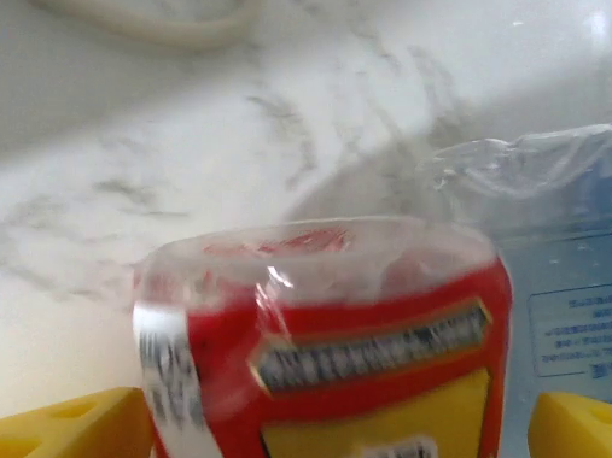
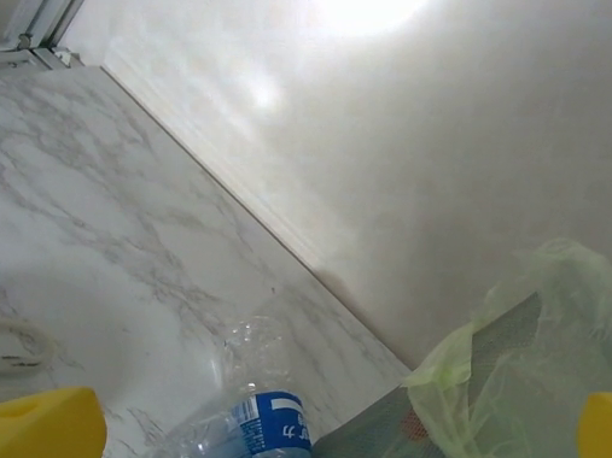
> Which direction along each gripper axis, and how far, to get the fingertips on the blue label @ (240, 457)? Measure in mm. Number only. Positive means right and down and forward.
[-66, 190, 140]
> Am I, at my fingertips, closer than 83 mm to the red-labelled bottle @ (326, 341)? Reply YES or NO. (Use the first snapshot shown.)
YES.
